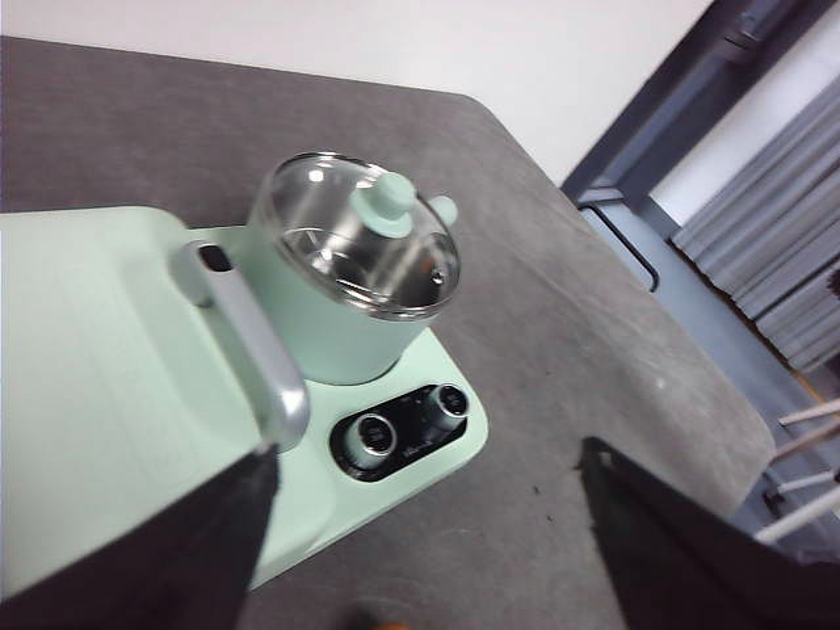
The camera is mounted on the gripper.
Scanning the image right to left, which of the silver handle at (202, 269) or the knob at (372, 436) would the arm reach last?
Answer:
the silver handle
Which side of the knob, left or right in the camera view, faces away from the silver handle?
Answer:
right
